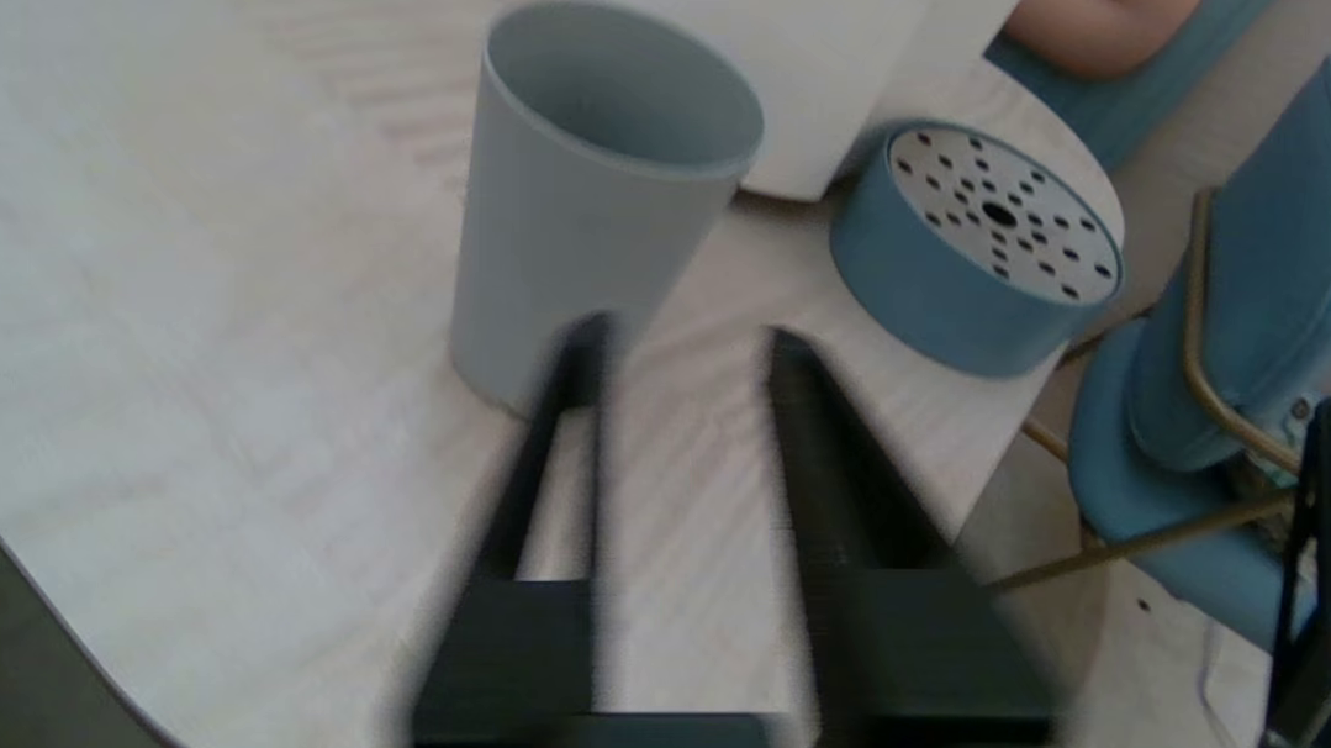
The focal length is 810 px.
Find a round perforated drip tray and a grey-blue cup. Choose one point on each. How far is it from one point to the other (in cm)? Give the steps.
Round perforated drip tray: pixel (997, 207), depth ≈ 38.3 cm
Grey-blue cup: pixel (618, 115), depth ≈ 26.1 cm
Difference in the image plane ≈ 18.1 cm
Depth difference = 38.3 - 26.1 = 12.2 cm
Total distance = sqrt(difference in the image plane^2 + depth difference^2) = sqrt(18.1^2 + 12.2^2) = 21.8 cm
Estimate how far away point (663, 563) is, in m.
0.265
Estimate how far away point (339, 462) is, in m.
0.256
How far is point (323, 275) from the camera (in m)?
0.304
